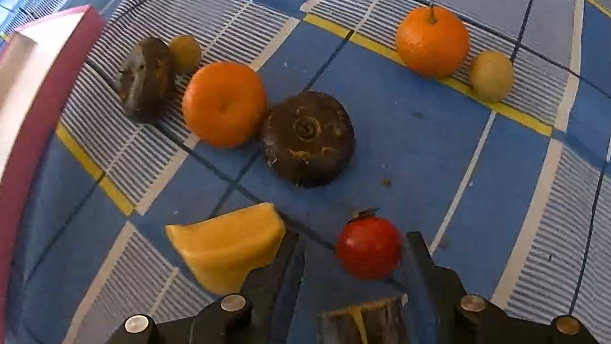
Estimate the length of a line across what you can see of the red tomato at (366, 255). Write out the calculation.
Physical size: about 2.6 cm
Edges: (361, 278), (377, 216)
Size in pixels = sqrt((377 - 361)^2 + (278 - 216)^2) = 64 px
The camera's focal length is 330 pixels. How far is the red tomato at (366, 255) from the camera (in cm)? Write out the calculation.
Depth = focal length * physical size / size in pixels = 330 * 2.6 / 64 = 13.4 cm
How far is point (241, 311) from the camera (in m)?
0.073
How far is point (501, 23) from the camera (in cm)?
19.2
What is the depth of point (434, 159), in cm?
15.8
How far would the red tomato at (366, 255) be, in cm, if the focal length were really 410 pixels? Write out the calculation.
Depth = focal length * physical size / size in pixels = 410 * 2.6 / 64 = 16.7 cm
